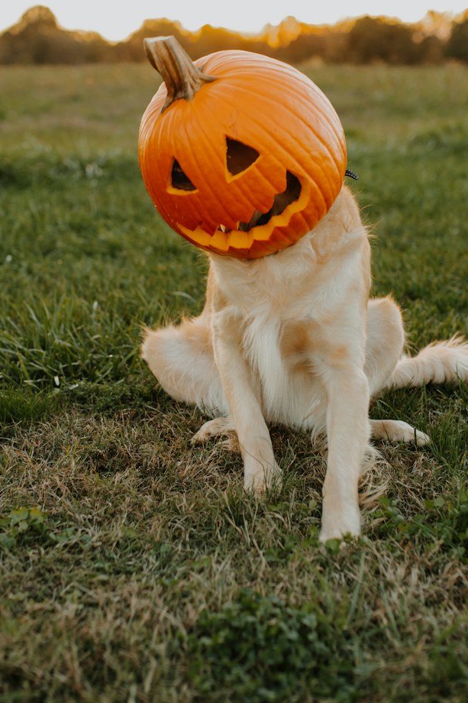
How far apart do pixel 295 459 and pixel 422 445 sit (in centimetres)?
48

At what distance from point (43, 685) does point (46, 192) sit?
16.8 ft

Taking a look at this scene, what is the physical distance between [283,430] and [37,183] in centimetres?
449

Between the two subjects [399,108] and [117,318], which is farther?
[399,108]

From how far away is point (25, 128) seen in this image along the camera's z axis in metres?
10.5

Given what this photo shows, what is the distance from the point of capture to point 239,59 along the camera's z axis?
2.20 metres

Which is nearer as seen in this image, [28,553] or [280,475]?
[28,553]

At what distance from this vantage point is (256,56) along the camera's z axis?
2247 millimetres

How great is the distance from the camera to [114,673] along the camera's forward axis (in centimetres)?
173

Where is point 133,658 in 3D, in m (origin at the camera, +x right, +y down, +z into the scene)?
(-0.24, 0.72, 1.73)

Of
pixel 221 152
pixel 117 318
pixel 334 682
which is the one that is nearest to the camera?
pixel 334 682

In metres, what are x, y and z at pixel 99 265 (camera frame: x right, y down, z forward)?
(-0.86, -0.56, 4.48)

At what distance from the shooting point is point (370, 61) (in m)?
38.9

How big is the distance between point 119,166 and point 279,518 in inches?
218

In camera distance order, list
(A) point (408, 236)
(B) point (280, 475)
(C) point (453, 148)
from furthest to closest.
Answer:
(C) point (453, 148)
(A) point (408, 236)
(B) point (280, 475)

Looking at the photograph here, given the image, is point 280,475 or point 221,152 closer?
point 221,152

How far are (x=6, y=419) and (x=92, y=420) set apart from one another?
34 cm

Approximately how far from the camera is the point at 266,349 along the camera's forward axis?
96.3 inches

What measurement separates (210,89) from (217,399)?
4.45 feet

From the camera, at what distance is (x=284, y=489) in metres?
2.49

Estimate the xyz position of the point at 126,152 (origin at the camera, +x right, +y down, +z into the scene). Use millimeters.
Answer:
(-1170, -2166, 7491)

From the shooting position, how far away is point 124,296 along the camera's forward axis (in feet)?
12.9

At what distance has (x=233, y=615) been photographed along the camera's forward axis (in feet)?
5.85
